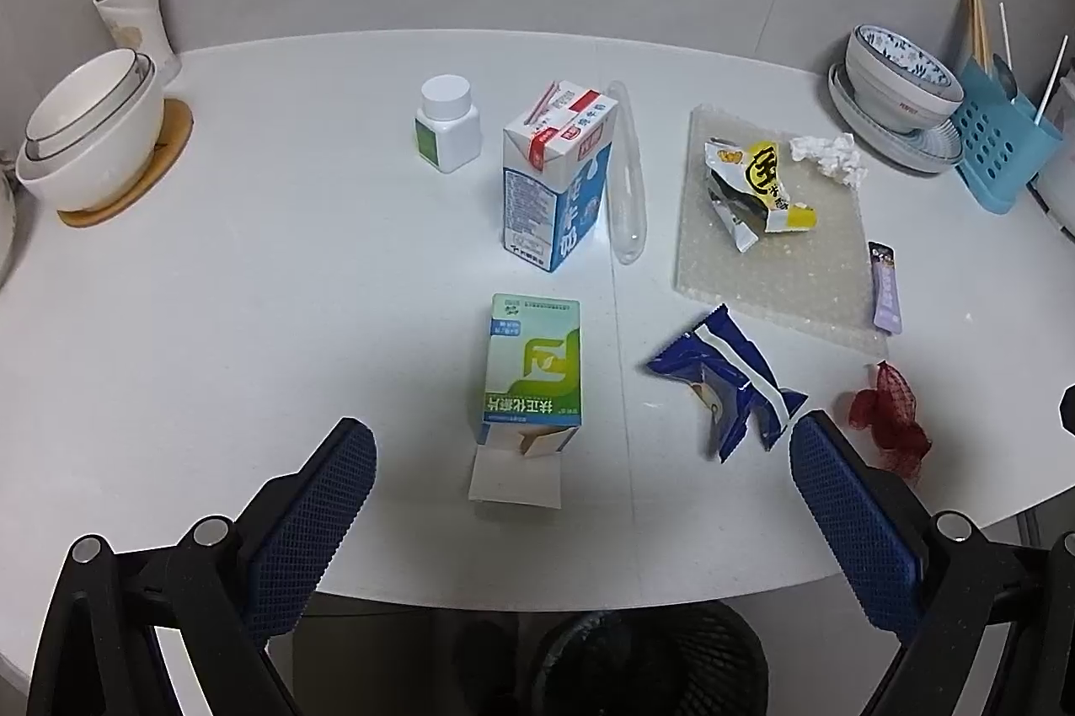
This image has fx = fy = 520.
Question: What's the length of the vector from the white tissue @ <836, 157> to the green box @ <532, 392> (centimetres)? Just the number.
Answer: 35.3

Question: The green box @ <532, 392>: how wide (centimetres)? Just the number.
Answer: 4.7

Question: In terms of depth, which comes first from the camera: the white tissue @ <836, 157> or the green box @ <532, 392>?
Answer: green box

